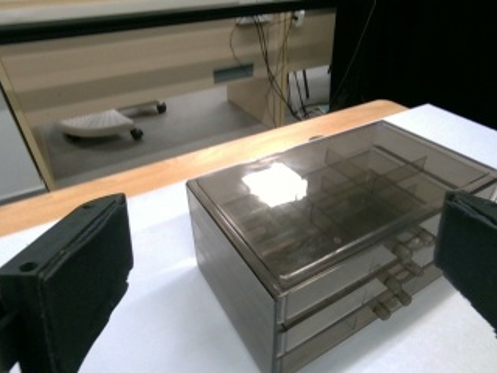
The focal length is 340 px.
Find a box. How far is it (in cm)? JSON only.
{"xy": [314, 218], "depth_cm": 23.9}
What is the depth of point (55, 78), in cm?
119.6
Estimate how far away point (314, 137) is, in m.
0.576
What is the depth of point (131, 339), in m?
0.271
